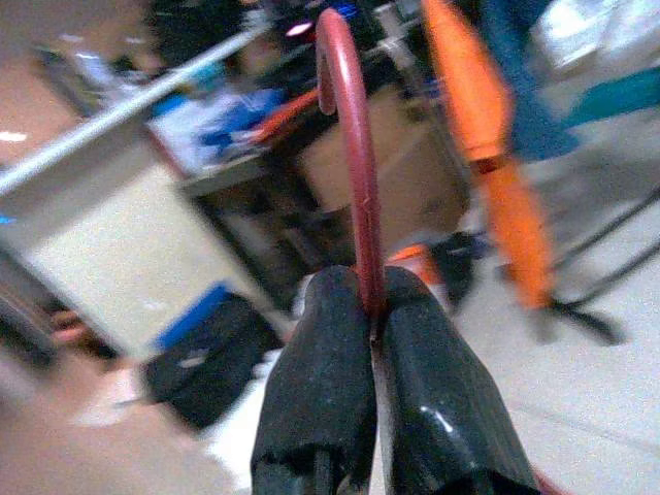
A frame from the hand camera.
Estimate the distance between the camera and point (588,282).

The depth is 1007 mm.

Please tell me the depth of point (583,337) as seen from the camera.

About 908 mm from the camera.

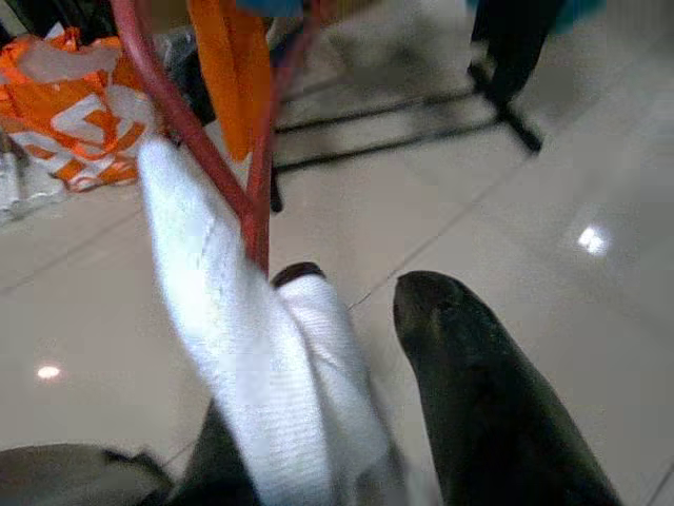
Estimate the distance between the camera and point (58,131).

The depth is 913 mm.

Please tell me the depth of point (579,292) as seen from the camera.

About 833 mm from the camera.

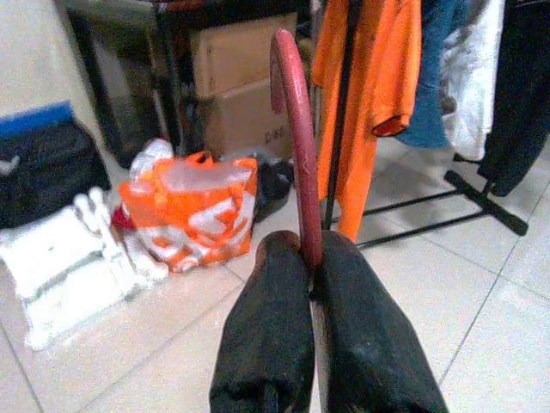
Estimate the distance between the camera and point (492,90).

The depth is 785 mm.

Please tell me the depth of point (496,397) as seen from the camera.

About 774 mm from the camera.

